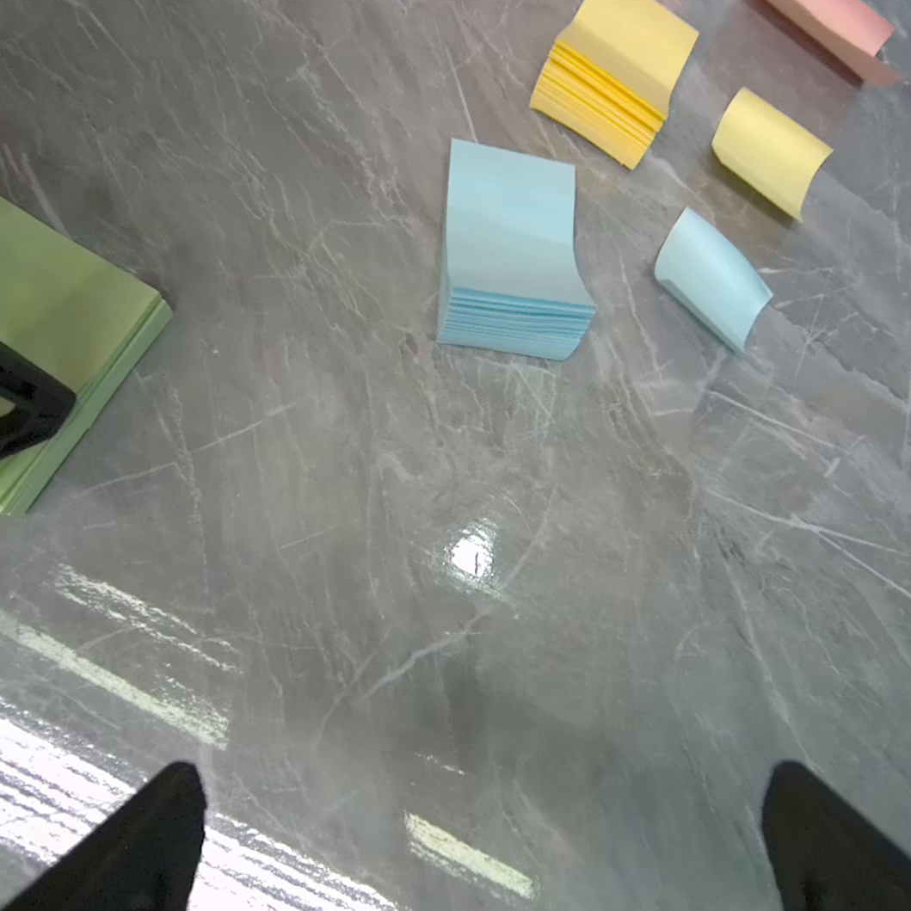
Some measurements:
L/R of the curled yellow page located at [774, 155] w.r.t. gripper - right
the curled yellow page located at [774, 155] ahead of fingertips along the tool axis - 24.0 centimetres
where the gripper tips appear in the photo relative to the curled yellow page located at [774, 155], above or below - below
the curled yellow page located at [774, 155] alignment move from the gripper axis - right by 13.3 centimetres, up by 8.7 centimetres
